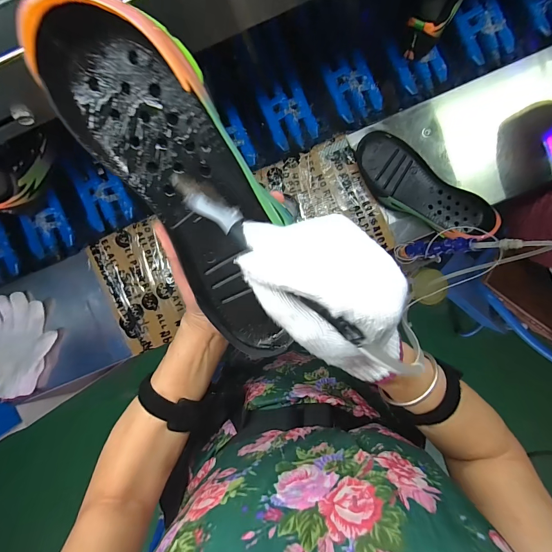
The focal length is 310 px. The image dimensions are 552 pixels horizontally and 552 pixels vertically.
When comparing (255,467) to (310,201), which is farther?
(310,201)

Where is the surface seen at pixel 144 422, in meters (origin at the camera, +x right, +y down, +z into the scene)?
(-0.133, 0.148, 0.326)

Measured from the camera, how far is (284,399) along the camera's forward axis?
0.366 meters

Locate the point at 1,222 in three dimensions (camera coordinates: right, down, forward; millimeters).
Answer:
(-577, -114, 673)

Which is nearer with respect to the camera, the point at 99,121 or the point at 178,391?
the point at 99,121

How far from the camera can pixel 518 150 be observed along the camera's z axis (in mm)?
627

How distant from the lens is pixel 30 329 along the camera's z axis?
64.5 cm

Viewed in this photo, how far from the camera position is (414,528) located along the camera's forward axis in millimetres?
176

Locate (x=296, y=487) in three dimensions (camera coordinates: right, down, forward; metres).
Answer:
(0.015, 0.145, 0.216)

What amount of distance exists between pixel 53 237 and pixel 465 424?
31.05 inches

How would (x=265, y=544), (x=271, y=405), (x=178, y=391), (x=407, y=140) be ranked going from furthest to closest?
1. (x=407, y=140)
2. (x=271, y=405)
3. (x=178, y=391)
4. (x=265, y=544)

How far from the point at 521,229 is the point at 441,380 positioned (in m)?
0.680

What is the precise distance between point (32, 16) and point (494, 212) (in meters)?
0.639

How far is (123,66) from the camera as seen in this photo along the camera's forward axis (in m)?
0.195

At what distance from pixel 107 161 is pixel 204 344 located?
193 mm

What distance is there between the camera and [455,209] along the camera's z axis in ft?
1.843

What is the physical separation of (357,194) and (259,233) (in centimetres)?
44.5

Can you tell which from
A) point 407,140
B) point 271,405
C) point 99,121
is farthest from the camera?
point 407,140

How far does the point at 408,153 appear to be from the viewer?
0.566 meters

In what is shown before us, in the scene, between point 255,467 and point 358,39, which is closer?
point 255,467

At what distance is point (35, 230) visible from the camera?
2.191 feet

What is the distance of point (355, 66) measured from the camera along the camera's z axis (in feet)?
1.995

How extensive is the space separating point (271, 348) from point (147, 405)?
0.483ft
